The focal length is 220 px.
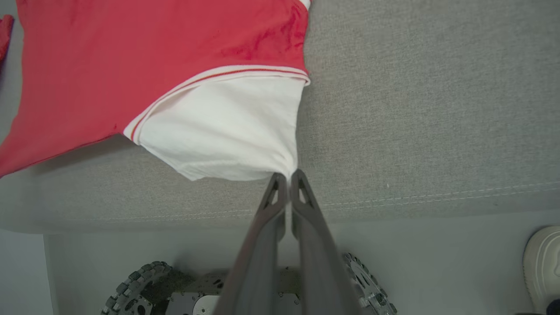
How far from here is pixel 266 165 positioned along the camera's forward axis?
0.11 m

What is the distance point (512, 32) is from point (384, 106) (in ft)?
0.37

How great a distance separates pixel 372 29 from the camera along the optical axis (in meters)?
0.18

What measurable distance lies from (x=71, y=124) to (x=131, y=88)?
10.6 cm

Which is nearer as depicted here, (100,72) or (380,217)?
(380,217)

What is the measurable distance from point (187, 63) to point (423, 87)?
0.20m

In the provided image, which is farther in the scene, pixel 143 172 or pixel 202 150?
pixel 143 172

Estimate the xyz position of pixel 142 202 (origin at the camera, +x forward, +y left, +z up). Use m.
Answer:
(0.251, 0.161, -0.054)

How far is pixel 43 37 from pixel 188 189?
0.862 ft

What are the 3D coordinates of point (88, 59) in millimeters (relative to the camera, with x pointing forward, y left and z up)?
(232, 213, 108)

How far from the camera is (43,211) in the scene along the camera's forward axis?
0.30 meters

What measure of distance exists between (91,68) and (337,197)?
0.30m

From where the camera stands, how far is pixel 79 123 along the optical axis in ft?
0.79

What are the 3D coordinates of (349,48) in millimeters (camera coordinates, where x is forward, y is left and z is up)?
(181, -59, 91)

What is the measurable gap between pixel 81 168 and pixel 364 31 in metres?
0.35

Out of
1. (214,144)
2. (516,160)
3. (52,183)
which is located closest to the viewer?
(214,144)

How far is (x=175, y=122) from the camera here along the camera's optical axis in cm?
12.6

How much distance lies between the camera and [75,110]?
0.24 metres

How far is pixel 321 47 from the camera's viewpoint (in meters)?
0.19

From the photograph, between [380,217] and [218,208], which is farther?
[218,208]

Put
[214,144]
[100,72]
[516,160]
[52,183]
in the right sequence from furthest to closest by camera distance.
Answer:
[52,183] > [100,72] > [516,160] > [214,144]

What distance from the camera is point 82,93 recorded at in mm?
238

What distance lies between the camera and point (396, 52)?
174mm
